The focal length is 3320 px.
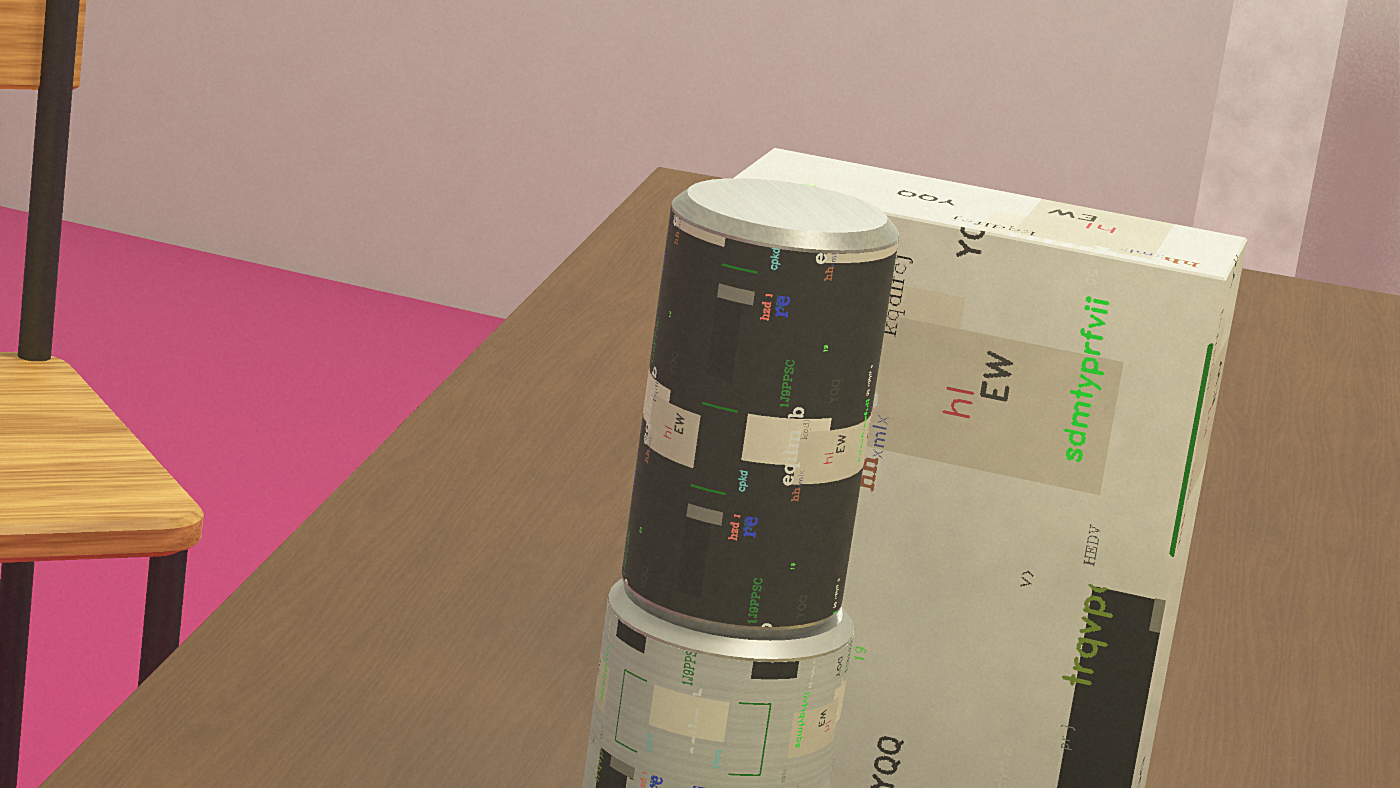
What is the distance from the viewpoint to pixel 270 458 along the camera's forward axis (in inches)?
160.05

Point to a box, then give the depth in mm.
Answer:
(1023, 482), 1077 mm

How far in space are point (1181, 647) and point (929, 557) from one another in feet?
0.867

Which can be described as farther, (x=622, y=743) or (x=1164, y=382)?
(x=1164, y=382)

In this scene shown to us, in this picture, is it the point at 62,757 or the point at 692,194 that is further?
the point at 62,757

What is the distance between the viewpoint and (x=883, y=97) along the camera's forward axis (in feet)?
14.890

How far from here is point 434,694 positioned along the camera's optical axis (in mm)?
1175

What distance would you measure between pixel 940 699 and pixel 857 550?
57 millimetres

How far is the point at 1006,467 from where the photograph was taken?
3.534 ft

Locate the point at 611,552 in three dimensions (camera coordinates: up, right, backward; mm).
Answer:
(-64, -36, -1341)

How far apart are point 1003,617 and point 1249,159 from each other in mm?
2646

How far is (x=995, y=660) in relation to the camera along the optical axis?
109.4cm

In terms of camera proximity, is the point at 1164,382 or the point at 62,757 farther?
the point at 62,757

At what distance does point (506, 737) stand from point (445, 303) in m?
3.695

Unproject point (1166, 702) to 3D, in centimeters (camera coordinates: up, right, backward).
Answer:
(-11.7, 17.8, -126.4)

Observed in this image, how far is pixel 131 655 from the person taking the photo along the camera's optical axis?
3412 millimetres

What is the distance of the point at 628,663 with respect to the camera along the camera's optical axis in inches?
38.23

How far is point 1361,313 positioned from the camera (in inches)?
74.59
